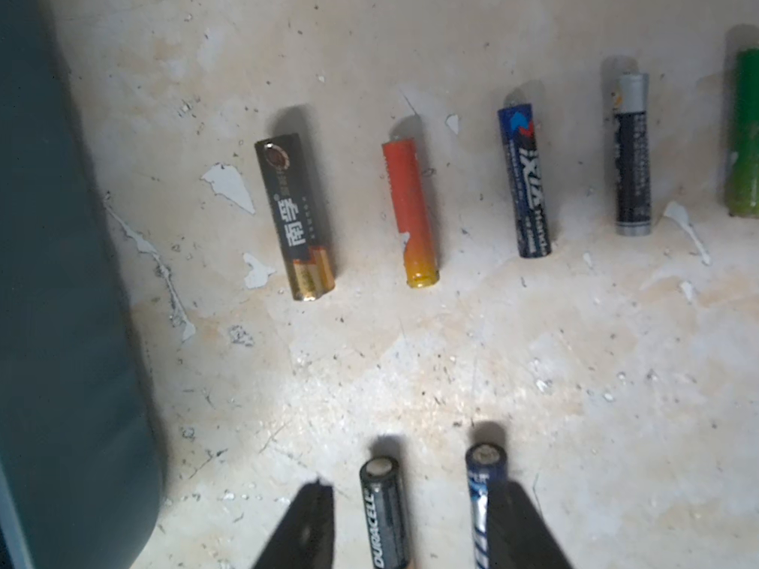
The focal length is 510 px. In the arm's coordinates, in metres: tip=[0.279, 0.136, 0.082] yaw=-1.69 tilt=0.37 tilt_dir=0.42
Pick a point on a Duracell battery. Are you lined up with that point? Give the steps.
Duracell battery: pixel (388, 537)
Spot straight below the gripper: (446, 357)
Gap right in the image ≈ -0.017 m
Gap up in the image ≈ -0.055 m
Image right, in the arm's axes = (cos(yaw), sin(yaw)) = (cos(-1.69), sin(-1.69)) = (-0.119, -0.993)
Image up, in the arm's axes = (-sin(yaw), cos(yaw)) = (0.993, -0.119)
Move = gap right · image right + gap up · image up = -0.017 · (-0.119, -0.993) + (-0.055) · (0.993, -0.119) = (-0.053, 0.023) m
New position = tip + move = (0.279, 0.136) + (-0.053, 0.023) = (0.226, 0.159) m
Distance to move = √((-0.053)² + 0.023²) = 0.058 m
Lined up (within 0.02 m)? 0.058 ≥ 0.02, so no
